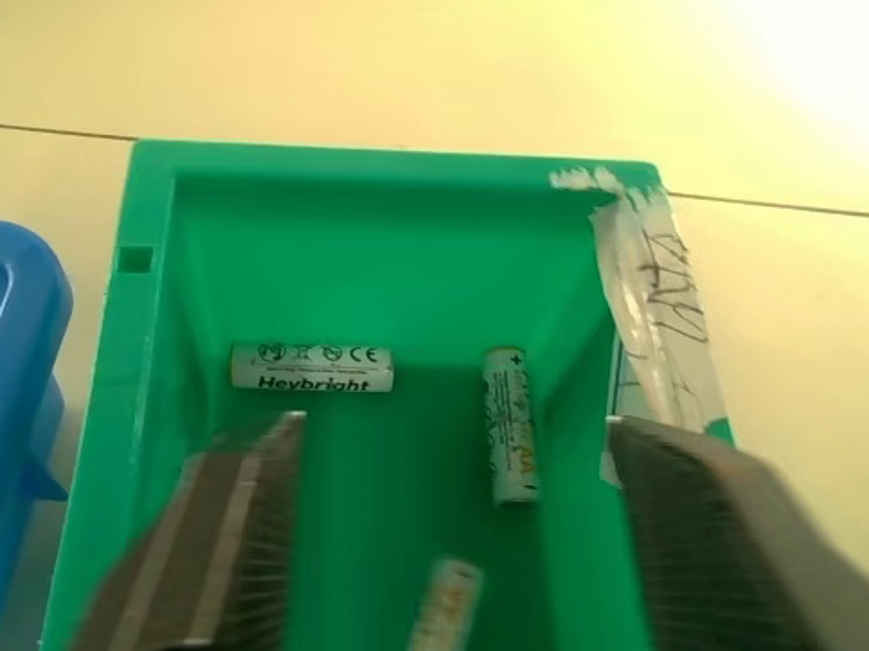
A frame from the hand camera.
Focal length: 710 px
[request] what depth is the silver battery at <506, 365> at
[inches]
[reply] Around 8.7 inches
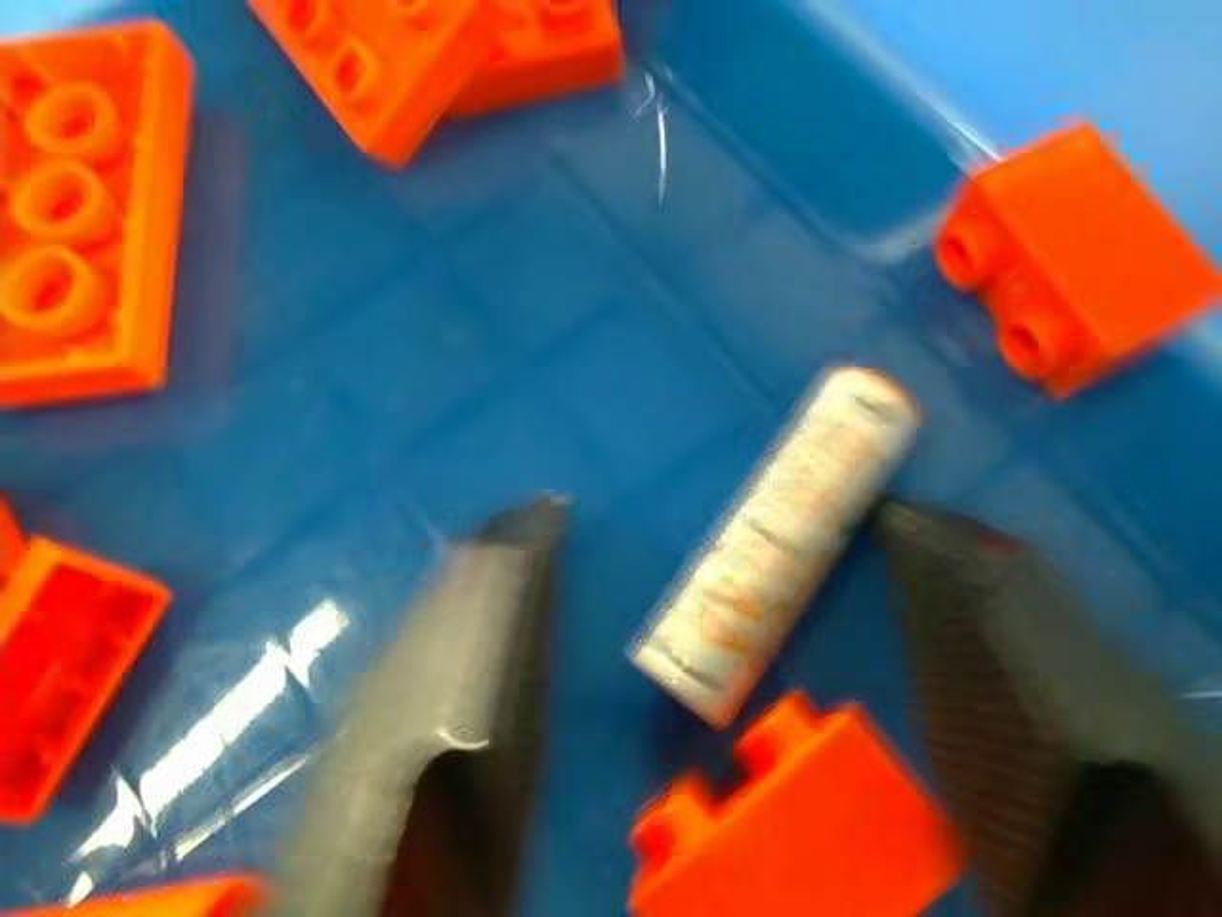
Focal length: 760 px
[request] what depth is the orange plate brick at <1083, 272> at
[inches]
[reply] Around 3.8 inches
